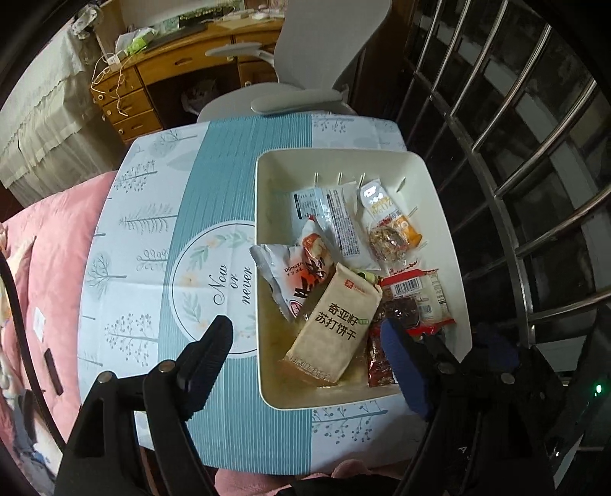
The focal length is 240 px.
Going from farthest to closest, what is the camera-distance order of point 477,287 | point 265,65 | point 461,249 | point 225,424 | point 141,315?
1. point 265,65
2. point 461,249
3. point 477,287
4. point 141,315
5. point 225,424

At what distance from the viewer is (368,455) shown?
0.249 meters

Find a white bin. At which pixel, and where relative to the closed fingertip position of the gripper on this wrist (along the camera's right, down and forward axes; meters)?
(442, 226), offset (0.185, -0.078, 0.144)

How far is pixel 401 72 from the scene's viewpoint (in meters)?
0.562

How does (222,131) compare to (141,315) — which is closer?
(141,315)

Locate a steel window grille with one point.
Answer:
[535,172]

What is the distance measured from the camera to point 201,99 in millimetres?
1136

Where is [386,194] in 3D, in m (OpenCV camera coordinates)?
(0.132, -0.104, 0.351)

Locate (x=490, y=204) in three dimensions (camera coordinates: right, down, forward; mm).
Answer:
(357, -104, 338)

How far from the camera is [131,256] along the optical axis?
0.342m

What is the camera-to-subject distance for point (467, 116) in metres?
0.360

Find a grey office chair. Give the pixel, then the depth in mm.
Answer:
(298,95), 454 mm

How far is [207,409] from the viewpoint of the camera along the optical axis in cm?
27.0

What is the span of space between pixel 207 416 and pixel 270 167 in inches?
14.95

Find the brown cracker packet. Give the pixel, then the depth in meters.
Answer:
(336, 324), 0.234 meters

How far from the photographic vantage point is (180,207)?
0.374 metres

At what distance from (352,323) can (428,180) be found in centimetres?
23.1

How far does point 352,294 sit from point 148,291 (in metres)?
0.316

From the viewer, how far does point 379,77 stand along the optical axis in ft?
2.068

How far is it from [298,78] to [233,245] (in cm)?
70.6

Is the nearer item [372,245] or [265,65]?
[372,245]
